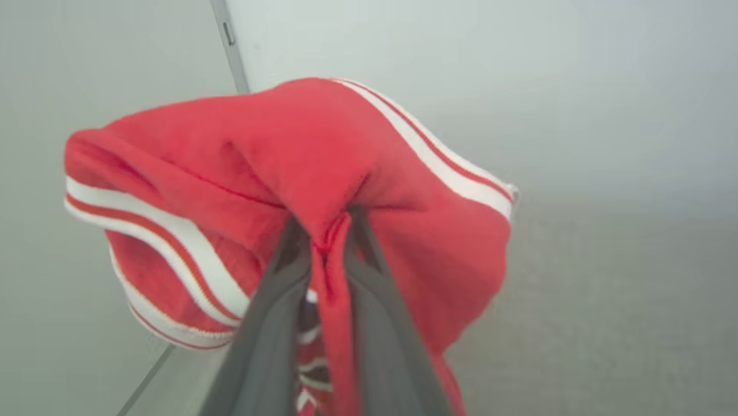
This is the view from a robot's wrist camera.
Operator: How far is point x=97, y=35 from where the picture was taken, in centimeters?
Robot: approximately 37.9 cm
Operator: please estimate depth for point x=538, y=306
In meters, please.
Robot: approximately 0.329 m
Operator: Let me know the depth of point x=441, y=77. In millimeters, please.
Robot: approximately 537 mm
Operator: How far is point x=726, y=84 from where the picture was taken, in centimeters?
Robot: approximately 41.7 cm
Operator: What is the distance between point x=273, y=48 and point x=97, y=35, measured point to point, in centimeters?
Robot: approximately 28.4 cm
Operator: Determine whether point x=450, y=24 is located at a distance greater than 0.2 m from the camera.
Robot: yes
